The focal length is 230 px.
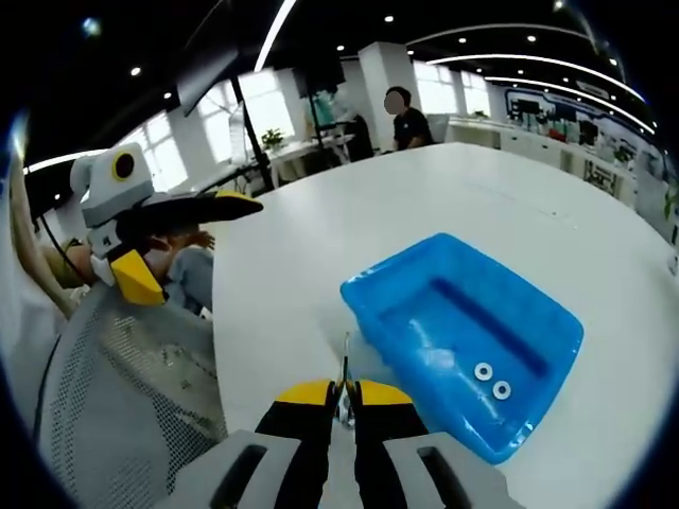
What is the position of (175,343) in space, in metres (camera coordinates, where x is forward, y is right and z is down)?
(0.190, -0.186, 0.080)

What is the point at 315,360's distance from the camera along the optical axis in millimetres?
188

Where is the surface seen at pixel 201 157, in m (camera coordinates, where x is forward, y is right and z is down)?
(2.981, -2.473, -2.002)

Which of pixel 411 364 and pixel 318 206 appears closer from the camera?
pixel 411 364

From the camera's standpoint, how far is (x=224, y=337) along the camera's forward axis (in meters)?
0.227

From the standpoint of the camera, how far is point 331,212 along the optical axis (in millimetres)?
430

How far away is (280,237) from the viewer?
0.393 m

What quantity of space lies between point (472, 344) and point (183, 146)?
4466 mm

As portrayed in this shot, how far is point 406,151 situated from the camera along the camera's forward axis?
81.7 centimetres

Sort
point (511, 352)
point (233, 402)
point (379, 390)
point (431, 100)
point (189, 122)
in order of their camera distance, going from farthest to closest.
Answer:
point (431, 100)
point (189, 122)
point (233, 402)
point (511, 352)
point (379, 390)

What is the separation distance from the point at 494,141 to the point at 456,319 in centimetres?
354.7

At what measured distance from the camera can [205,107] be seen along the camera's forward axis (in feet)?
8.315

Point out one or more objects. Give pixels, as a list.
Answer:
- mesh chair [118, 403]

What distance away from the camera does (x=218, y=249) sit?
1.387ft

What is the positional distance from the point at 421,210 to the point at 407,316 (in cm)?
23.6

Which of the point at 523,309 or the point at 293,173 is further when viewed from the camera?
the point at 293,173

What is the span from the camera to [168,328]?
0.624 feet

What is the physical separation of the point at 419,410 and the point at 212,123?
437.5cm
